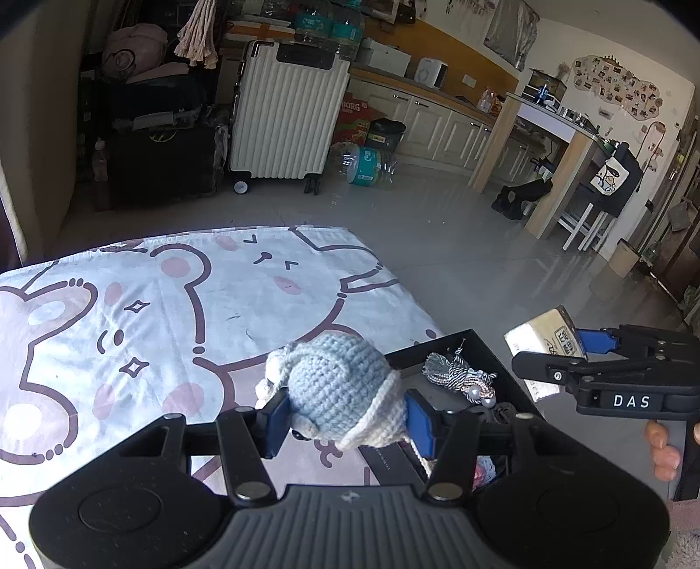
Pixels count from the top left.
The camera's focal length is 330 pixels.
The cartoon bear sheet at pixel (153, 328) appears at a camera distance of 35.5 cm.
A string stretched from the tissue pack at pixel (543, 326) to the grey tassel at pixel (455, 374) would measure 19.3 cm.
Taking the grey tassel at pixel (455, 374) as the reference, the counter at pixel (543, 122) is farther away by 103.2 cm.
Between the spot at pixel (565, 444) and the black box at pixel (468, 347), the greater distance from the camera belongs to the black box at pixel (468, 347).
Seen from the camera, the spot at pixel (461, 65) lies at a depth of 199.7 cm.
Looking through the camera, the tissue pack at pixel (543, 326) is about 20.2 cm away.
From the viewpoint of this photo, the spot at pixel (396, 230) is 113.8 cm away.
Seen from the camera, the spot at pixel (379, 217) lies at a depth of 117.6 cm.
